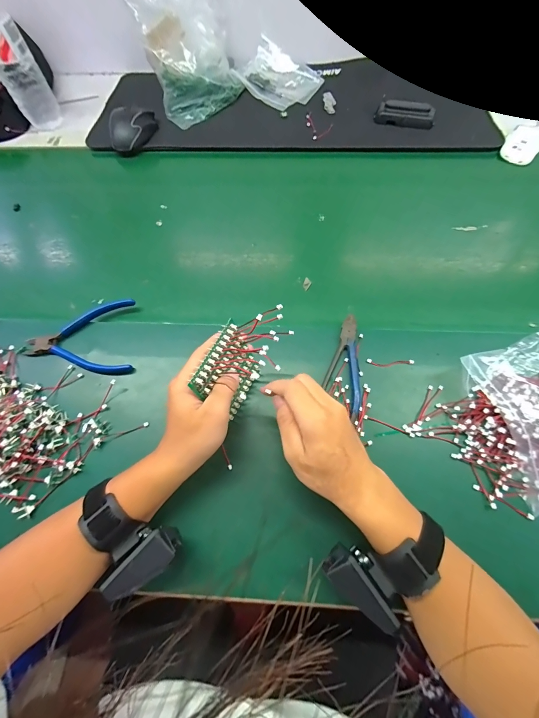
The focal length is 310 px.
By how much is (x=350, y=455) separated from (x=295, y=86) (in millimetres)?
800

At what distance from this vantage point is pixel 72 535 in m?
0.26

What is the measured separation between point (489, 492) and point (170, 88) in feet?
2.75

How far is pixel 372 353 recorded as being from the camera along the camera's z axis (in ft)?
1.35

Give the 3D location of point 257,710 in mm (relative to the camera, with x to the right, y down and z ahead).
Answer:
(-14, 416, 361)

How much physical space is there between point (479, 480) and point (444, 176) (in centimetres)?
56.4

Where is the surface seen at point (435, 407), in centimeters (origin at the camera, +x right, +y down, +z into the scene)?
(19.3, 5.7, 35.4)

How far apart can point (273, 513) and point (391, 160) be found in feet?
2.14

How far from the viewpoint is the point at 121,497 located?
270mm

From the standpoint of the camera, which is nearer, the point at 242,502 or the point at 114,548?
the point at 114,548

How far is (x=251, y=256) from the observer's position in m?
0.60

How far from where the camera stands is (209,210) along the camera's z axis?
54.6 centimetres

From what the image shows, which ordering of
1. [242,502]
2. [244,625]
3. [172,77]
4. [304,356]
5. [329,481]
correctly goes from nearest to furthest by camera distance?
1. [329,481]
2. [242,502]
3. [304,356]
4. [244,625]
5. [172,77]

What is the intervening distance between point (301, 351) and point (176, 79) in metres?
0.61

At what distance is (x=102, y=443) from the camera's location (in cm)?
34.9

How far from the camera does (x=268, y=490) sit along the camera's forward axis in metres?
0.34

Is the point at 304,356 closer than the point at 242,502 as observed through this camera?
No

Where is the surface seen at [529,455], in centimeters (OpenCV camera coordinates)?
(26.4, 9.9, 31.1)

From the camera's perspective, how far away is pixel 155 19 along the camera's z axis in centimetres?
58.6

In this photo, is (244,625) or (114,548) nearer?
(114,548)

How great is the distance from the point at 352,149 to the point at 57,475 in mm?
704

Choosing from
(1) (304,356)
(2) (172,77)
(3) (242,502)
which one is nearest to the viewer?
(3) (242,502)

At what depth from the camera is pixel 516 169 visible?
0.55 m
